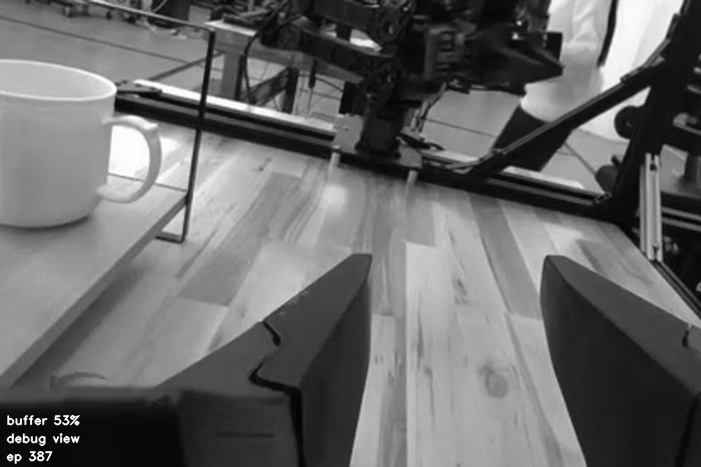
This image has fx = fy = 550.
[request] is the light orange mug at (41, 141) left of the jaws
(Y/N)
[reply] Y.
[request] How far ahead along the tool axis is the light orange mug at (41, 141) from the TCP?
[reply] 20.9 cm.
